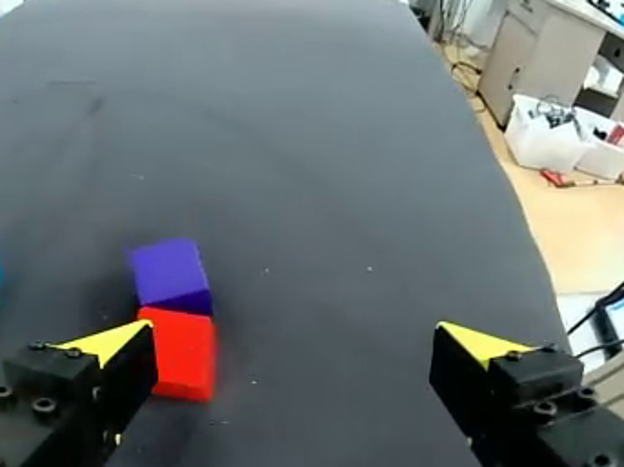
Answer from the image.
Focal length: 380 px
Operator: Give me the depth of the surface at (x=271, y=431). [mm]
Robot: about 152 mm
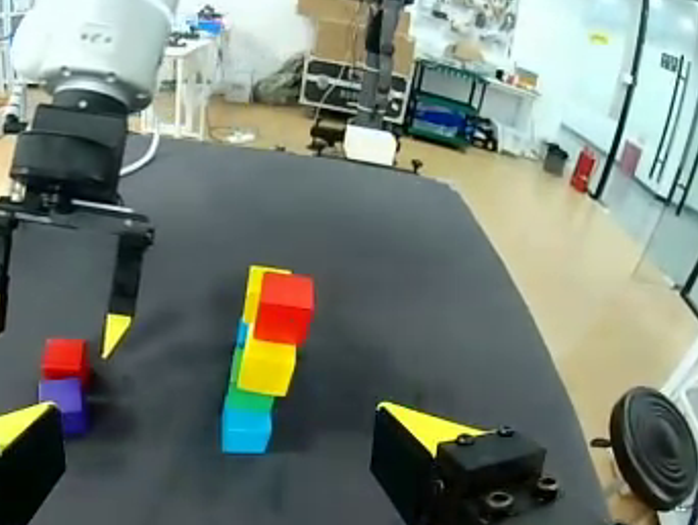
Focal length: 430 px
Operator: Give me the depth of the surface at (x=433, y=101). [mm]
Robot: about 4013 mm
